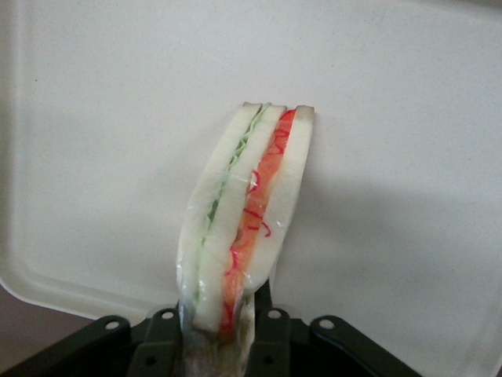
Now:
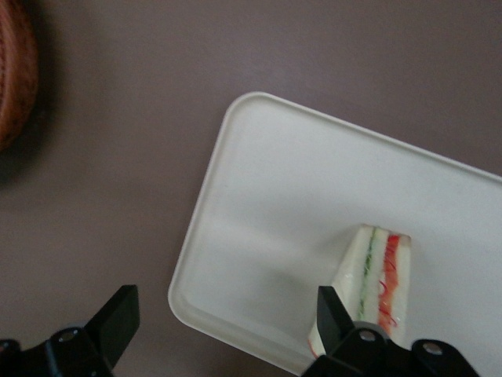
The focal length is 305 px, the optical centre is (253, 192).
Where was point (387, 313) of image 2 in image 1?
[257, 215]
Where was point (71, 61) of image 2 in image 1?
out of view
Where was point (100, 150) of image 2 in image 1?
out of view
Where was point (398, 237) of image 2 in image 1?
[294, 111]
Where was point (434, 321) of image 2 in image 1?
[371, 237]
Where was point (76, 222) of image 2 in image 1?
out of view
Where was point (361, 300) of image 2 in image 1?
[215, 199]
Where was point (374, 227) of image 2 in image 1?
[261, 104]
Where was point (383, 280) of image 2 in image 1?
[259, 169]
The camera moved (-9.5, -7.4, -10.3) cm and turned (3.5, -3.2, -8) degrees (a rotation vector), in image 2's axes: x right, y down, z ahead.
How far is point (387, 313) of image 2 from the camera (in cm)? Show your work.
Same point in image 1: (257, 215)
Lens distortion: small
Without the rotation = (257, 215) rotated by (-3.5, 3.2, 8) degrees = (270, 235)
Disparity in x = 270 − 387 = -117 px
Pixels from centre = 270 − 253 = 17 px
Depth = (focal length × move right − pixels from centre × move ahead) ÷ disparity = (305 × (-9.5) − 17 × (-10.3)) ÷ (-117) = (-2897.5 − (-175.1)) ÷ (-117) = -2722.4 ÷ (-117) = 23.3 cm
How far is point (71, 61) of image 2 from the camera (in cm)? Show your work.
Same point in image 1: out of view, so can't triangulate
Depth ≈ 32.9 cm
